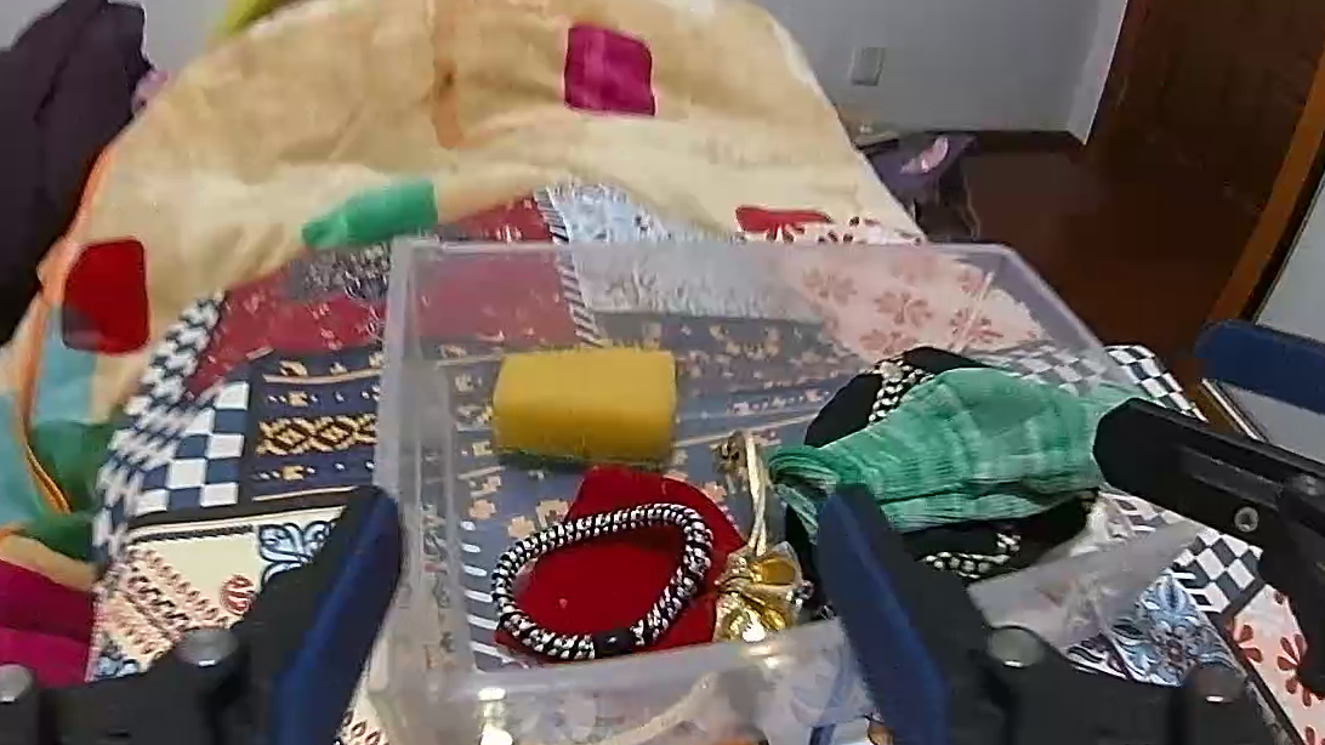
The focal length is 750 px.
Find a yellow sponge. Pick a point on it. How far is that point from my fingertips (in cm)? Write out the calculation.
Where the fingertips would meet: at (613, 501), depth ~ 13.1 cm
Yellow sponge: at (555, 402), depth ~ 25.5 cm
Ahead = object depth - fingertip depth = 25.5 - 13.1 = 12.4 cm
Right of the fingertips ~ -2.0 cm
Down from the fingertips ~ -0.2 cm
Distance = sqrt(ahead**2 + right**2 + down**2) = sqrt(12.4**2 + (-2.0)**2 + (-0.2)**2) = 12.6 cm
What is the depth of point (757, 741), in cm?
19.2
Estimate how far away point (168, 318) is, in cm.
47.4
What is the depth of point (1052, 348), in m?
0.268
